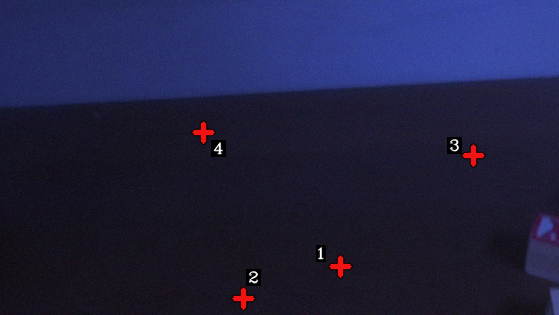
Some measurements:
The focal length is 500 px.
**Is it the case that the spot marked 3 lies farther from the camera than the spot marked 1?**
yes

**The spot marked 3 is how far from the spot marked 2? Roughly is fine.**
roughly 254 millimeters

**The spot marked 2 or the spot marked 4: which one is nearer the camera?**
The spot marked 2, I think.

